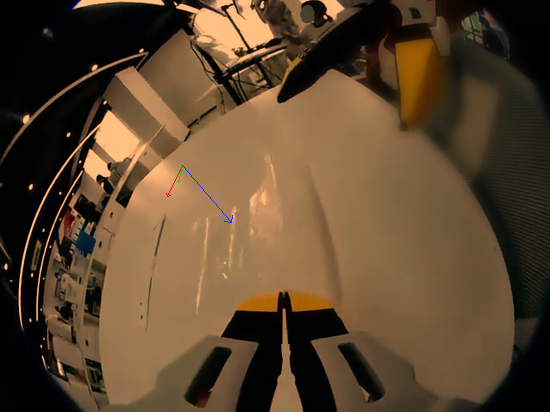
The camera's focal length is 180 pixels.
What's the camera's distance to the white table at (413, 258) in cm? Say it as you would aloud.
fourteen centimetres
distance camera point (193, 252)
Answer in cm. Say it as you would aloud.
thirty centimetres
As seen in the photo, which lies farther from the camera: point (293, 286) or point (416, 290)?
point (293, 286)
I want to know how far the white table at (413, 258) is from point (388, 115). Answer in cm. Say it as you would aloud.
twenty-five centimetres
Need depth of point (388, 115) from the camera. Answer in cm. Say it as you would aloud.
twenty-five centimetres
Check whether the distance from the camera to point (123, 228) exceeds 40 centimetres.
yes
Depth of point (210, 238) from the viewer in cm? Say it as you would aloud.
twenty-nine centimetres
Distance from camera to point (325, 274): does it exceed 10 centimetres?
yes
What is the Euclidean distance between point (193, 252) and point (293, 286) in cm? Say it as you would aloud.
twenty centimetres
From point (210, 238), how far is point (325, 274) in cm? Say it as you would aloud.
twenty centimetres
